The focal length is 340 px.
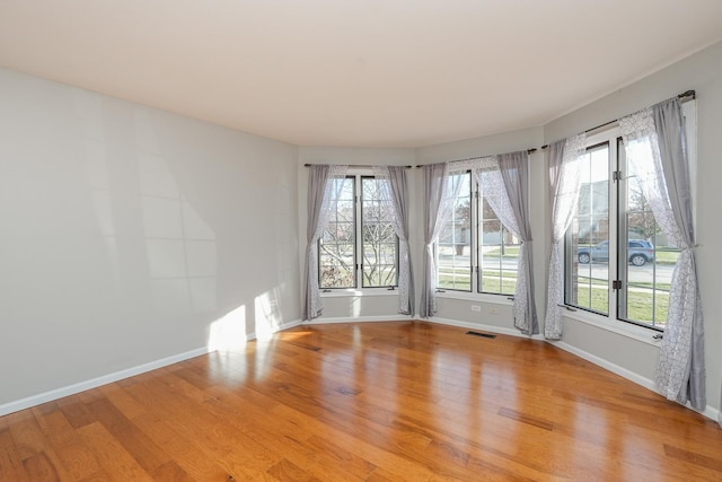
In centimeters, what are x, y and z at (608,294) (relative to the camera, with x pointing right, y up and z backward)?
(250, -54, -339)

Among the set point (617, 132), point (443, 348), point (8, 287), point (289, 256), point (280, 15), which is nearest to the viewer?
point (280, 15)

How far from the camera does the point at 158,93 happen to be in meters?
3.11

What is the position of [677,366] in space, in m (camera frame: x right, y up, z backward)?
(2.41, -0.95, -2.56)

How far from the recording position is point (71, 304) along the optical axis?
9.52 ft

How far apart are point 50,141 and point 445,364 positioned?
412cm

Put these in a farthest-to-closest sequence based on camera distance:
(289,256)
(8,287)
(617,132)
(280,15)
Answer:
(289,256), (617,132), (8,287), (280,15)

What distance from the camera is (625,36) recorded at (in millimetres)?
2299

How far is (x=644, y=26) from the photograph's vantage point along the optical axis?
2.19 metres

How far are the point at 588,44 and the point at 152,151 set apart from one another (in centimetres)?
392

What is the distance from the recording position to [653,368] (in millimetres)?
2887

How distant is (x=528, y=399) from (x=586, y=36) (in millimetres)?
2727

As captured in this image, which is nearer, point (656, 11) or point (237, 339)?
point (656, 11)

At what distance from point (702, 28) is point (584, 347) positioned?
2928mm

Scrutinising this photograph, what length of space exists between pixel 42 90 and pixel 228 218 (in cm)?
194

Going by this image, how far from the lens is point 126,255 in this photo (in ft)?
10.6

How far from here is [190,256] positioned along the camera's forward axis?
374 cm

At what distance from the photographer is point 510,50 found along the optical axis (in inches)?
96.0

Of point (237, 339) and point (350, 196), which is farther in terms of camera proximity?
point (350, 196)

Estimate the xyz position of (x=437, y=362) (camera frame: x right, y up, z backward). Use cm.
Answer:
(80, -128, -354)

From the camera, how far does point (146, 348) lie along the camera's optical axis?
3385 millimetres

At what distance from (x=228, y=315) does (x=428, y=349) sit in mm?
2452

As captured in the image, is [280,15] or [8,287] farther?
[8,287]
